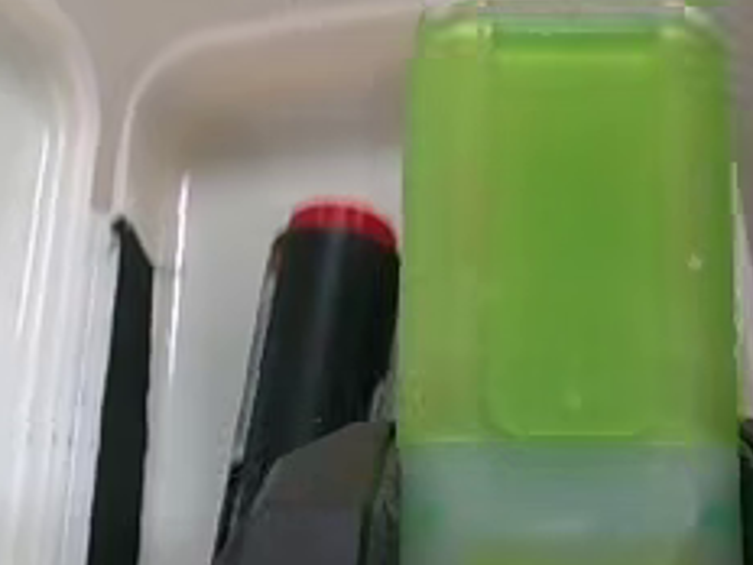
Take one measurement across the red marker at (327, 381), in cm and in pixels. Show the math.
Real span ~ 1.7 cm
Opposite edges: (247, 367), (374, 390)
Span in pixels = sqrt((374 - 247)**2 + (390 - 367)**2) = 129 px
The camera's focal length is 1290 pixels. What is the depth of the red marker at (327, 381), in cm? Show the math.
Depth = focal length * real span / span in pixels = 1290 * 1.7 / 129 = 17.0 cm
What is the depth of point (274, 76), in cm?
19.4
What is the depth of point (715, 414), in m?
0.090
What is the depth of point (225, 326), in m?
0.185
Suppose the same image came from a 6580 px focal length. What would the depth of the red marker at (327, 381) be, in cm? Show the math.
Depth = focal length * real span / span in pixels = 6580 * 1.7 / 129 = 86.7 cm
